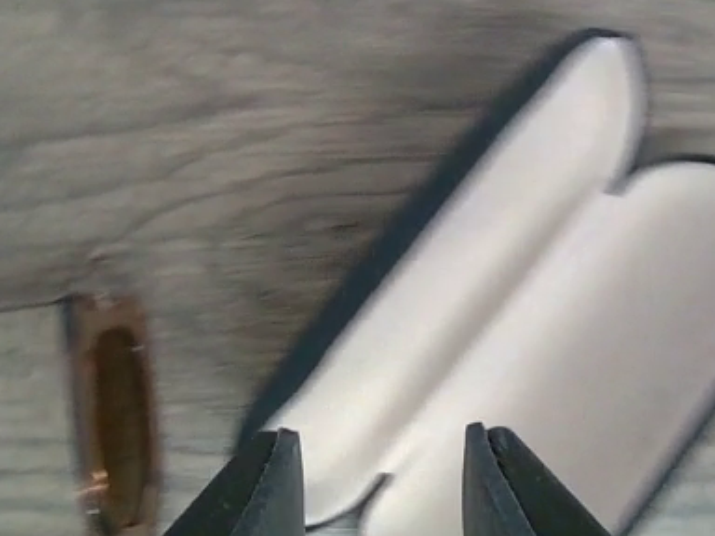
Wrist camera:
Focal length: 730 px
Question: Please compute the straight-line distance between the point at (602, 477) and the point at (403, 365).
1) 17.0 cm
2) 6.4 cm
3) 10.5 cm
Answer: 2

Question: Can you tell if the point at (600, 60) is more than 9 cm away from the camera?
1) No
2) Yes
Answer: 2

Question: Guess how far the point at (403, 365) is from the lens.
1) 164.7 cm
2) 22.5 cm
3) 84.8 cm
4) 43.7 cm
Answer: 2

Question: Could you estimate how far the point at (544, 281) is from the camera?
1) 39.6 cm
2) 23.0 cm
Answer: 2

